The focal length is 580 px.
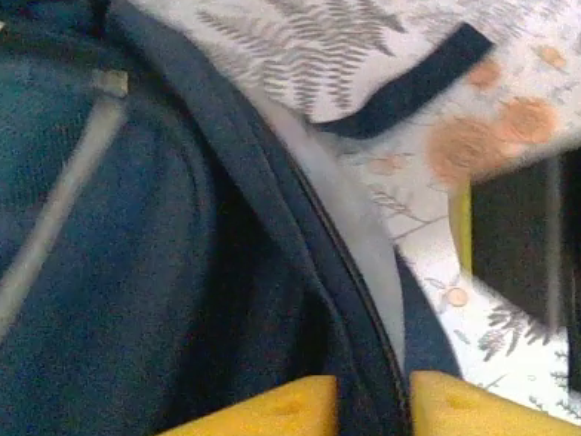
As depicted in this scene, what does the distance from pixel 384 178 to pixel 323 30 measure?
10.0 cm

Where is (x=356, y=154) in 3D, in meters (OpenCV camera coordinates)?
(0.035, -0.033, 0.299)

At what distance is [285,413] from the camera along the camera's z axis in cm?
8.1

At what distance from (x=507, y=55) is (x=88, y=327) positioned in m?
0.261

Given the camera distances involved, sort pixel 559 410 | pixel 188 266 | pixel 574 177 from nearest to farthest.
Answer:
pixel 574 177 < pixel 188 266 < pixel 559 410

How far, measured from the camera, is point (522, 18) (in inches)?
13.02

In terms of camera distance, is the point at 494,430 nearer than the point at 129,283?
Yes

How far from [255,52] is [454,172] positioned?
129 millimetres

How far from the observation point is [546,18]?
330 mm

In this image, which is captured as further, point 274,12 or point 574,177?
point 274,12

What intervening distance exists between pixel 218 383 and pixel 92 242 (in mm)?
69

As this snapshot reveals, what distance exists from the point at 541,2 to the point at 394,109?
0.126m

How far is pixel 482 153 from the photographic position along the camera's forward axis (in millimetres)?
297

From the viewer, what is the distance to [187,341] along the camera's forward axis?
20.5cm

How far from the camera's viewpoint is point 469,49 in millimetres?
321

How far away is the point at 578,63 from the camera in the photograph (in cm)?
31.7

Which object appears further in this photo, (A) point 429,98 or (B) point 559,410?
(A) point 429,98

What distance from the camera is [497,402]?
77 mm

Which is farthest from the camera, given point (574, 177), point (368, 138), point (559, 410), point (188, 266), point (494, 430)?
point (368, 138)

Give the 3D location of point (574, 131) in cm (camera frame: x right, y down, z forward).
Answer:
(15.6, -4.8, 30.0)

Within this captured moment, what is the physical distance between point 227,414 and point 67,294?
15.1 centimetres

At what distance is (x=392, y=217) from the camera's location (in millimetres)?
285

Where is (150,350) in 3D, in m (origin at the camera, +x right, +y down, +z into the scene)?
(-0.046, 0.044, 0.204)
